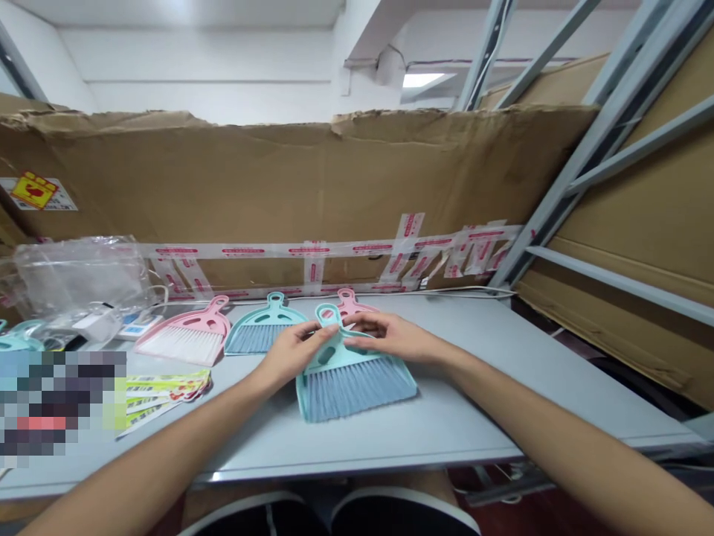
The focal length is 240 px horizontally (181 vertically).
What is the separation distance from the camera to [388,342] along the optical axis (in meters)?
0.351

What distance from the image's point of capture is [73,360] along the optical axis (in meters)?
0.283

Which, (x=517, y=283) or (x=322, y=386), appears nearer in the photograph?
(x=322, y=386)

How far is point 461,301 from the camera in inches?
25.58

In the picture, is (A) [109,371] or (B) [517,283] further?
(B) [517,283]

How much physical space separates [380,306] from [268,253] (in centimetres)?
31.3

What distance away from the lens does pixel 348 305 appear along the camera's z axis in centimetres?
55.1

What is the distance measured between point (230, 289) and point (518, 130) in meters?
0.673

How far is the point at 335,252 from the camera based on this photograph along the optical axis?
1.622 ft

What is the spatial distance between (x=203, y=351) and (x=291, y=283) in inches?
10.29

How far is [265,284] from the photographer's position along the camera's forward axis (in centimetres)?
54.7

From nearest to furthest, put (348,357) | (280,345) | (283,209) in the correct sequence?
(280,345) → (348,357) → (283,209)

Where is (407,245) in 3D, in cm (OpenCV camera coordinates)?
(9.9, -6.3, 53.5)

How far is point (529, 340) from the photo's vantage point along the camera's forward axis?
54.8 centimetres

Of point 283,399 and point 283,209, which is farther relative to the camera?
point 283,209

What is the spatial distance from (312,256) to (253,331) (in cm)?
23.5

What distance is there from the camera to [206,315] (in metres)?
0.464

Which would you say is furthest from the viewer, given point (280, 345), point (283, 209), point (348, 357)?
point (283, 209)

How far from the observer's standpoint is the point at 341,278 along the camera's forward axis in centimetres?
58.1

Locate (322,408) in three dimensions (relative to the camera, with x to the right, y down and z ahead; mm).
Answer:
(-49, 256, 322)

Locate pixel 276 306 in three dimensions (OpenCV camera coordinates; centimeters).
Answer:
(-18.5, 11.6, 51.2)

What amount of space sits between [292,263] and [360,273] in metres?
0.169

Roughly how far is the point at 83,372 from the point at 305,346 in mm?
373
